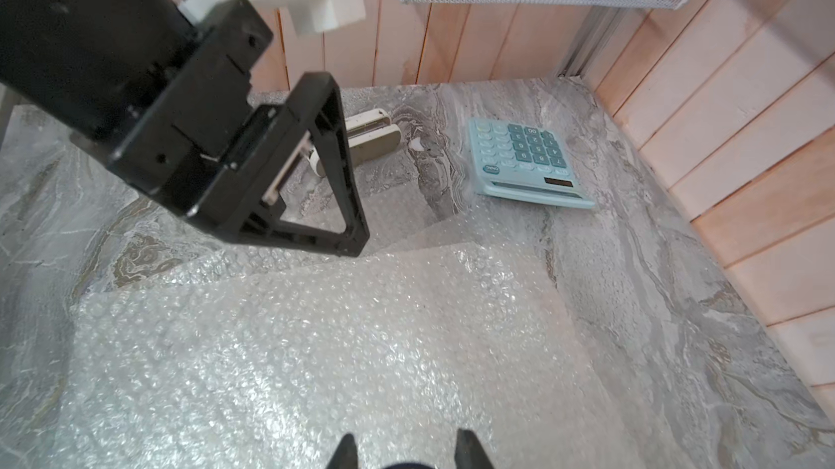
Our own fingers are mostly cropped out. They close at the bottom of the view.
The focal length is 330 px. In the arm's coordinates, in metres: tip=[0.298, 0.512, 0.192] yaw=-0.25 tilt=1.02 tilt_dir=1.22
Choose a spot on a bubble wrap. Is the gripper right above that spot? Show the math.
Bubble wrap: at (225, 376)
Going straight down, the gripper lands at: (413, 452)
Gap right in the image ≈ -0.115 m
Gap up in the image ≈ 0.054 m
Image right, in the arm's axes = (cos(yaw), sin(yaw)) = (cos(-0.25), sin(-0.25)) = (0.969, -0.247)
Image up, in the arm's axes = (-sin(yaw), cos(yaw)) = (0.247, 0.969)
Move = gap right * image right + gap up * image up = -0.115 * (0.969, -0.247) + 0.054 * (0.247, 0.969) = (-0.098, 0.081) m
New position = tip + move = (0.298, 0.512) + (-0.098, 0.081) = (0.200, 0.593) m
Distance to move = sqrt((-0.098)^2 + 0.081^2) = 0.127 m
Lined up (within 0.02 m)? 0.127 >= 0.02, so no
